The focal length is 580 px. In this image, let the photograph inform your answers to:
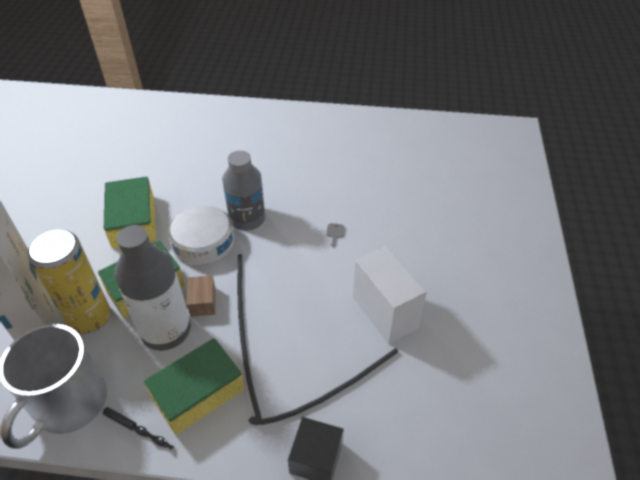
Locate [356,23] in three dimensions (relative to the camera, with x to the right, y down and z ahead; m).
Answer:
(0.160, -0.949, 2.530)

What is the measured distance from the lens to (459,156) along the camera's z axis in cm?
91.7

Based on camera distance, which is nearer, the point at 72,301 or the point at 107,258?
the point at 72,301

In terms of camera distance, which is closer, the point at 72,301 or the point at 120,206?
the point at 72,301

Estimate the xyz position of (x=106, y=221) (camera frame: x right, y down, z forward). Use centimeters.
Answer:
(-28.3, -2.5, 76.4)

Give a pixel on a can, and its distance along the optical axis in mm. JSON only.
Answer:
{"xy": [70, 280], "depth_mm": 621}

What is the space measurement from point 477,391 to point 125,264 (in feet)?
1.328

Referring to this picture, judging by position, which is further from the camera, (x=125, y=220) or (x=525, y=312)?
(x=125, y=220)

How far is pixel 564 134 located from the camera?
2006 mm

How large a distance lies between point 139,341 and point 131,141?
39.0 cm

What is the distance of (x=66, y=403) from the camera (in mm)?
576

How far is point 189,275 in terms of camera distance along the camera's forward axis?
75.5 centimetres

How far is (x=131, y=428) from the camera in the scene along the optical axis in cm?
60.9

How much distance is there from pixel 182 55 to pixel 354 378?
2.021 metres

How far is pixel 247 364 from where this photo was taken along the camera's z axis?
2.167ft

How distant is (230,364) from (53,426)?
0.625 feet

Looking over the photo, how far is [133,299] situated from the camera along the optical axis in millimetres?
606

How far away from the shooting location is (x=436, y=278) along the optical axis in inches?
29.61
